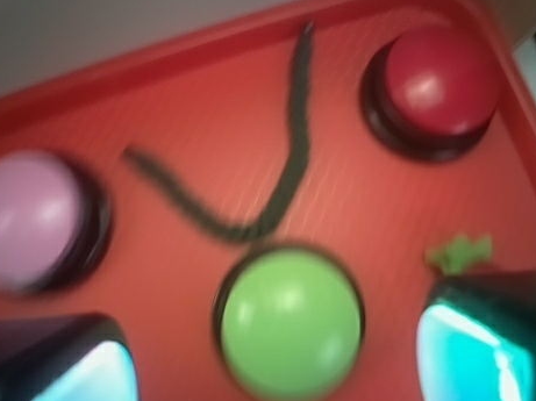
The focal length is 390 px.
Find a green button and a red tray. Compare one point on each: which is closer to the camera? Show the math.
Green button: at (291, 333), depth ≈ 19.9 cm
Red tray: at (198, 98), depth ≈ 24.9 cm
Depths: 19.9 < 24.9
Closer to the camera: green button
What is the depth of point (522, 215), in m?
0.245
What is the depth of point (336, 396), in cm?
21.9
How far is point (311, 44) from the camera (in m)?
0.255
